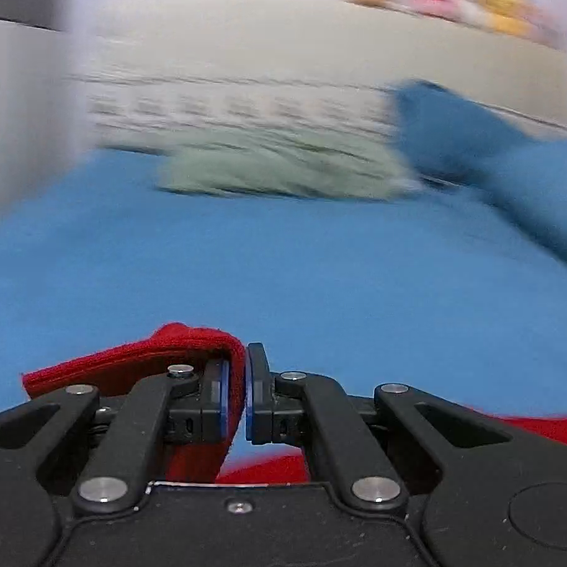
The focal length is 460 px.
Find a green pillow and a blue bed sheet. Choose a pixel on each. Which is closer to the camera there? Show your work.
Green pillow: at (212, 160), depth ≈ 115.7 cm
Blue bed sheet: at (425, 290), depth ≈ 67.0 cm
Comparison: 67.0 < 115.7
Closer to the camera: blue bed sheet
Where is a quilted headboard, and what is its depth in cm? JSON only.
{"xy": [170, 62], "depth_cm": 145.1}
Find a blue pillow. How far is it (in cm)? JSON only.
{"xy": [446, 133], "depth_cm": 134.6}
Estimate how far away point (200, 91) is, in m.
1.464
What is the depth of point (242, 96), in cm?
146.1
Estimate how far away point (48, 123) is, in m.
1.379
